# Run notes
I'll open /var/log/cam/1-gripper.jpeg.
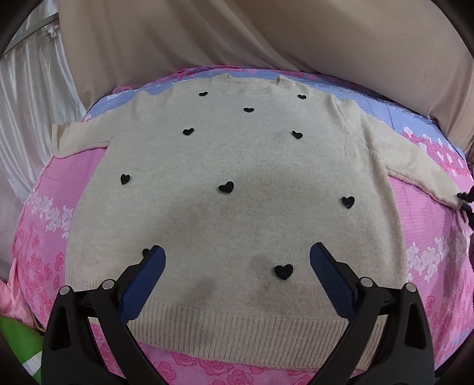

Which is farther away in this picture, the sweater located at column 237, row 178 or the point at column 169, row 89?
The more distant is the point at column 169, row 89.
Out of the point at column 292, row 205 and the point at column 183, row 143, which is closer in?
That's the point at column 292, row 205.
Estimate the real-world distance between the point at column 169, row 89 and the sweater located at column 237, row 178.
Best guess: 333 millimetres.
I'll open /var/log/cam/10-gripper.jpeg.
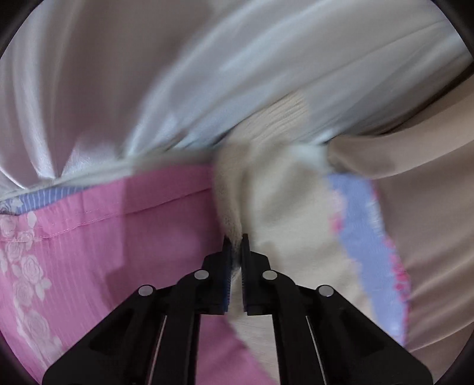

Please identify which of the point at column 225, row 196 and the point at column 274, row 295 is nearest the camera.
Pretty sure it's the point at column 274, row 295.
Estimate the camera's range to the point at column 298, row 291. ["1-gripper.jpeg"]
Estimated at 160 millimetres.
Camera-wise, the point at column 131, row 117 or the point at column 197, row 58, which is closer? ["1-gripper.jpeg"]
The point at column 131, row 117, it seems.
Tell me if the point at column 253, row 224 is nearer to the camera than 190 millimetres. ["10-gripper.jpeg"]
yes
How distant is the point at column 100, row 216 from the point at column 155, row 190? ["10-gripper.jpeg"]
roughly 41 millimetres
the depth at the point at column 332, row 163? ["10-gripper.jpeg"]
209 millimetres, roughly.
